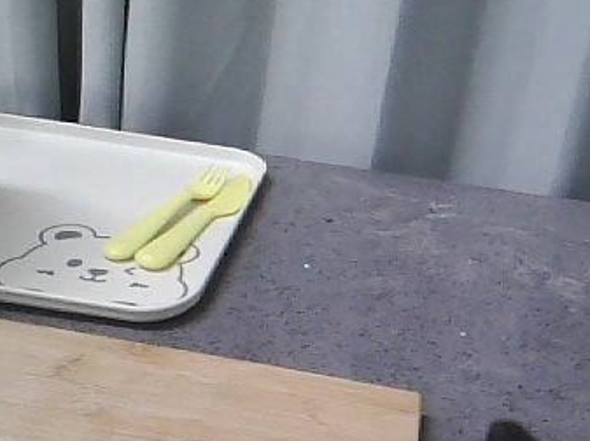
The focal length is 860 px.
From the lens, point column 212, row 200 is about 63.3cm away.
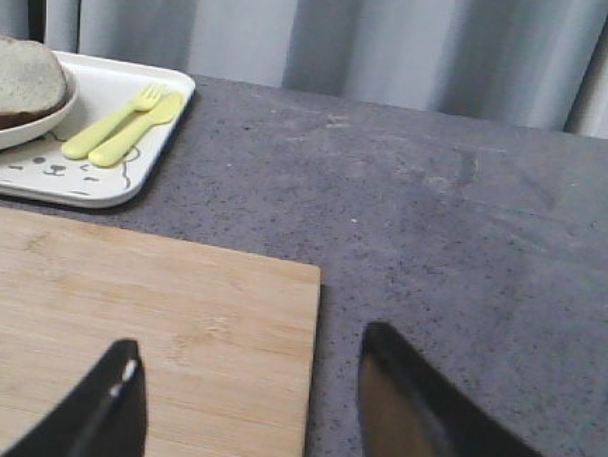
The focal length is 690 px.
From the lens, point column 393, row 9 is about 71.4cm away.
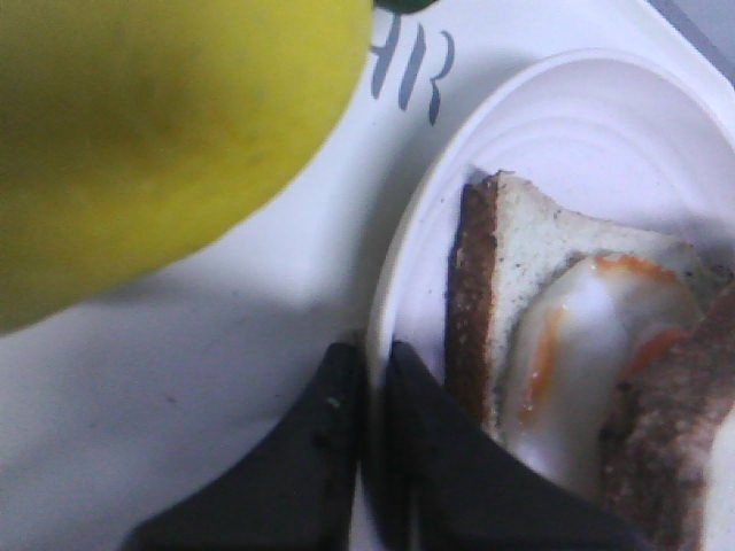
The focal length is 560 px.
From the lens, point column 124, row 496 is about 10.1cm away.
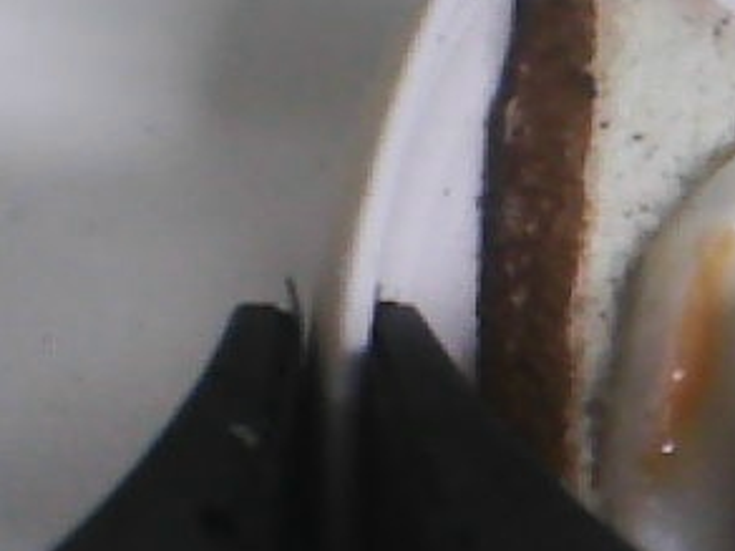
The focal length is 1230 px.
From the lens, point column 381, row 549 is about 10.5cm away.
